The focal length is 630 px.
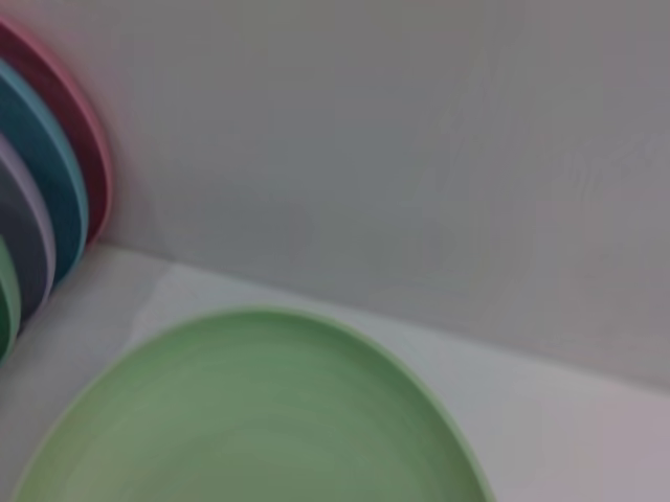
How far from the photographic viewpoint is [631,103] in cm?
28.8

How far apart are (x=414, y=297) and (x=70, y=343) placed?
233 mm

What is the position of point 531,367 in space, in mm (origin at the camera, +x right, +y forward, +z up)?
(124, 419, -76)

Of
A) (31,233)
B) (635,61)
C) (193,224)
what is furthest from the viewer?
(193,224)

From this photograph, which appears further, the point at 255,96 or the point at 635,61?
the point at 255,96

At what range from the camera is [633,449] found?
14.89 inches

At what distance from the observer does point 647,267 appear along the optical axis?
344 millimetres

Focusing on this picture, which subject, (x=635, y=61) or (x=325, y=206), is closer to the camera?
(x=635, y=61)

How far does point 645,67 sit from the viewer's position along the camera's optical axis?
0.907ft

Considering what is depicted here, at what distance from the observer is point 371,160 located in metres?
0.35

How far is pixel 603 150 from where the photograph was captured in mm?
306

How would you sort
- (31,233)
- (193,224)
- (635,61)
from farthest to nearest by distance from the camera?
(193,224), (31,233), (635,61)

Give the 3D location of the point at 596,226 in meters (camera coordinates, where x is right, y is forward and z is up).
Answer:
(0.134, 0.336, 0.014)

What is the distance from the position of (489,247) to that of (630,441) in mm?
145

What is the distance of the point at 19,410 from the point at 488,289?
298 mm

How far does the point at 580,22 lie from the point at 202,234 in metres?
0.28

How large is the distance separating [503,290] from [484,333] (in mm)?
43

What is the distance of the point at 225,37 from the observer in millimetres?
330

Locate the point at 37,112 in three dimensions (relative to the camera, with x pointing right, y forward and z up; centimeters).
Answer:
(-16.8, 35.3, 7.7)

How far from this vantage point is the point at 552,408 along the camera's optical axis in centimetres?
39.7

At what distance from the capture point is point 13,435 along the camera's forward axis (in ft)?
1.24

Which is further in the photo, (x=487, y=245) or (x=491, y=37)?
(x=487, y=245)

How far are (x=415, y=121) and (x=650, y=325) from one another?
0.19 m
